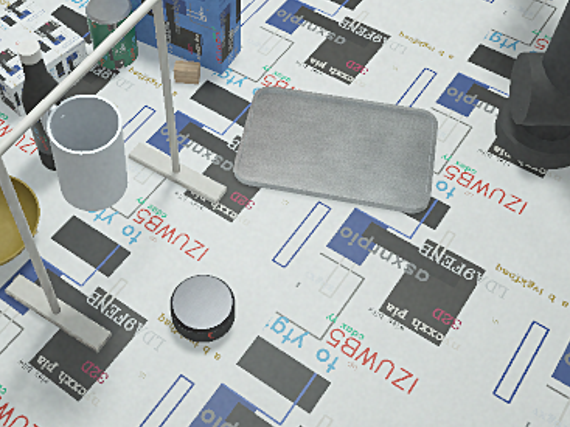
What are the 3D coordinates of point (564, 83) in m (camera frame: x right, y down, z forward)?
(0.373, -0.176, 1.130)

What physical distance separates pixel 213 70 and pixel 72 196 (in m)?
0.501

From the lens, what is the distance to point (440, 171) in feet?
4.055

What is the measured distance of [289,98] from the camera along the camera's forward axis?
1.303 meters

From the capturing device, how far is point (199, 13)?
1241 millimetres

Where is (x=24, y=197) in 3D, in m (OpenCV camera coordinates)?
(-0.374, -0.022, 1.147)

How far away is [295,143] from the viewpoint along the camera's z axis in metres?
1.252

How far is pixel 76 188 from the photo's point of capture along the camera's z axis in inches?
34.62

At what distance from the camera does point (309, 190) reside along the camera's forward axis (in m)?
1.193

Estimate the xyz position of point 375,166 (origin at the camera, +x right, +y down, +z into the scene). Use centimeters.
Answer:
(13.3, -7.0, 123.3)

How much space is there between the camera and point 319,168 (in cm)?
122.7

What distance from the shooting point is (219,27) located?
48.97 inches

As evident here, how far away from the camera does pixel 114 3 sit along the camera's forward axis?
1.262 m
